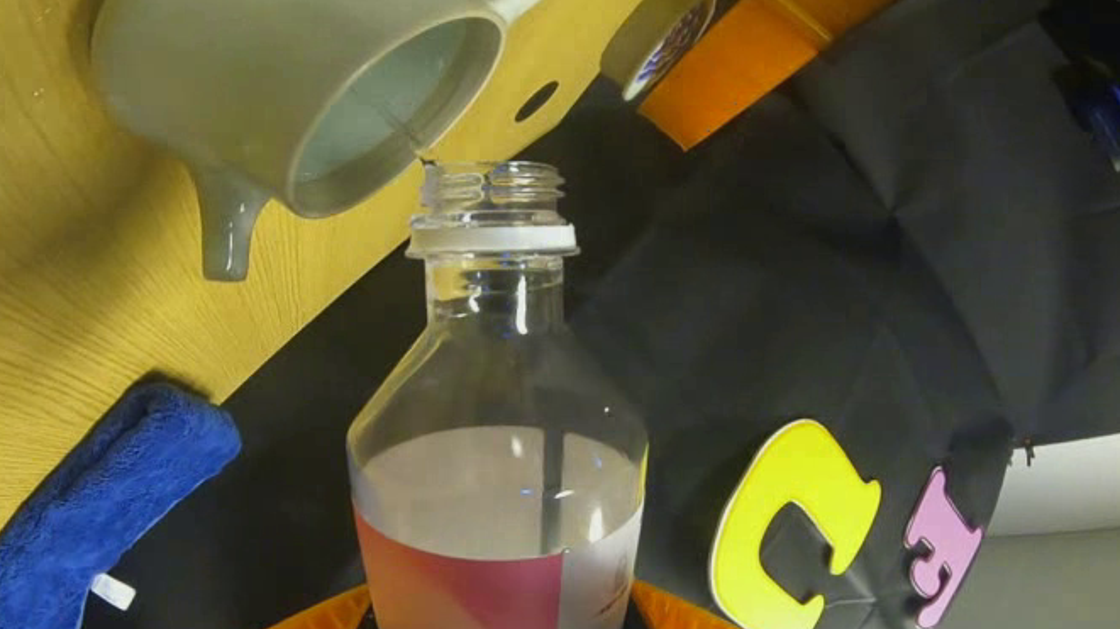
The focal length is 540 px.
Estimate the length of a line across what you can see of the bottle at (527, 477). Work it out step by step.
Physical size: about 4.9 cm
Opposite edges: (351, 477), (644, 477)
Size in the image = 644 - 351 = 293 px
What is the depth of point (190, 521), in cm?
38.4
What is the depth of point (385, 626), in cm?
9.4
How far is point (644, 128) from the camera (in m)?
0.533
